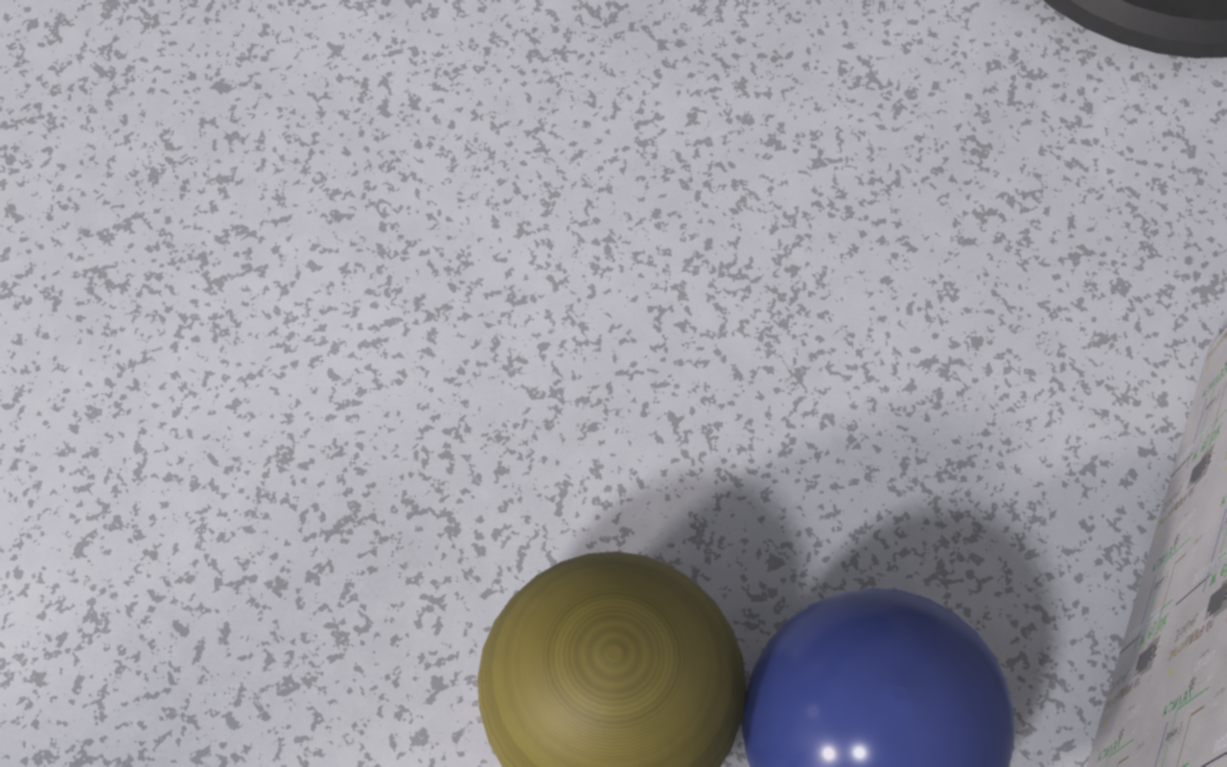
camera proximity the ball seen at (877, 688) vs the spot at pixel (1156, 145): the ball seen at (877, 688)
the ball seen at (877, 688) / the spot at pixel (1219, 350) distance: 16.3 cm
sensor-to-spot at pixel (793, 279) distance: 51.9 cm
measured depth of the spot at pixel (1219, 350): 49.4 cm
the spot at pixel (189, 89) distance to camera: 54.0 cm
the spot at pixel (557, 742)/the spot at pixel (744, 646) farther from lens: the spot at pixel (744, 646)
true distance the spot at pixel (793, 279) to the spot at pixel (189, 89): 19.5 cm
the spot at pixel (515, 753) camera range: 41.6 cm
